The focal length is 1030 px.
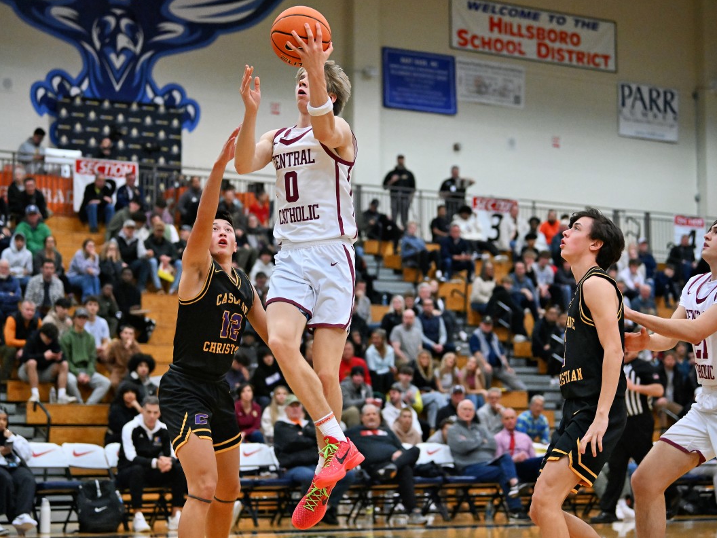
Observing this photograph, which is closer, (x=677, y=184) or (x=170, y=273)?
(x=170, y=273)

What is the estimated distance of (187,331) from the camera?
241 inches

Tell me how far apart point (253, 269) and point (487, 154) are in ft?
36.5

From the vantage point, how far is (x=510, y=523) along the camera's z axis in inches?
482

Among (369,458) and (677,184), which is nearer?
(369,458)

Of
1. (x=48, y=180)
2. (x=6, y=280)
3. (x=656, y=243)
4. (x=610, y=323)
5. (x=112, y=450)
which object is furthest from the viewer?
(x=656, y=243)

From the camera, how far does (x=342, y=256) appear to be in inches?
236

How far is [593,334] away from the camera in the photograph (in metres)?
5.68

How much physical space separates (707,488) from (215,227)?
10.5 metres

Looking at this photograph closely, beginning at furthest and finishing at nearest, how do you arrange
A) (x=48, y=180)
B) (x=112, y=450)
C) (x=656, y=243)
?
(x=656, y=243), (x=48, y=180), (x=112, y=450)

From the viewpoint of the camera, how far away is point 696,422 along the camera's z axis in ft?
20.9

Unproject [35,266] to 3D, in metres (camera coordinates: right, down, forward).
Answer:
(-4.81, -0.04, 15.30)

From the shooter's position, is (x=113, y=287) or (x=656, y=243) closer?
(x=113, y=287)

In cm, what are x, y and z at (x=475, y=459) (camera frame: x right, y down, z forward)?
(150, 243, 1311)

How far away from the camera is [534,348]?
1806 cm

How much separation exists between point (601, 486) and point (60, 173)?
11.6 meters

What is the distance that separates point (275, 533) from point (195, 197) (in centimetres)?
868

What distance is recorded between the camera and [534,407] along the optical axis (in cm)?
1435

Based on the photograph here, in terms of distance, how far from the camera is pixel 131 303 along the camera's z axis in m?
15.3

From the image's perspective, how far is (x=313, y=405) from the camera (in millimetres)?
5799

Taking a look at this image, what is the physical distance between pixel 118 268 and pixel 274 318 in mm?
10284

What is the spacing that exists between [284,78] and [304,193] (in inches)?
715

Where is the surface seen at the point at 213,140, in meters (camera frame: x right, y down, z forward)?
(-3.21, -2.85, 22.75)
